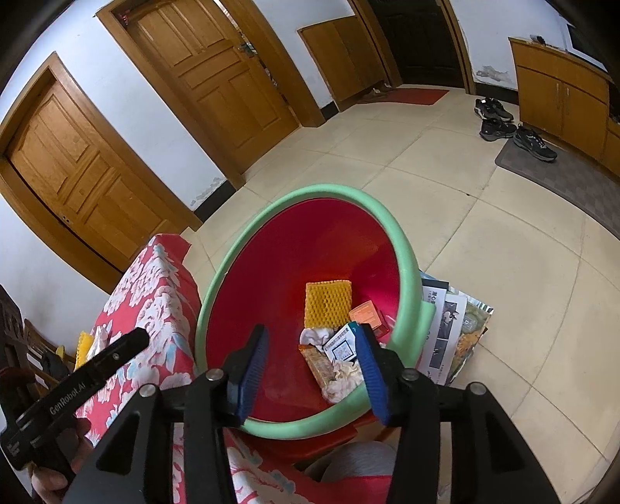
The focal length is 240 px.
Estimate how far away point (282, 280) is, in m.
0.347
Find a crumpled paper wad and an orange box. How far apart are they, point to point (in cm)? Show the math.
Crumpled paper wad: pixel (343, 378), depth ≈ 32.4 cm
Orange box: pixel (366, 312), depth ≈ 37.2 cm
Offset across the image ≈ 10.1 cm
Depth offset = 37.2 - 32.4 = 4.8 cm
Total distance = sqrt(offset across the image^2 + depth offset^2) = sqrt(10.1^2 + 4.8^2) = 11.2 cm
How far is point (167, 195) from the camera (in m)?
1.392
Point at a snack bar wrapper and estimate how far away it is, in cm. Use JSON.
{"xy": [320, 365], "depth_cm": 37.3}
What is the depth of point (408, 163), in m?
1.030
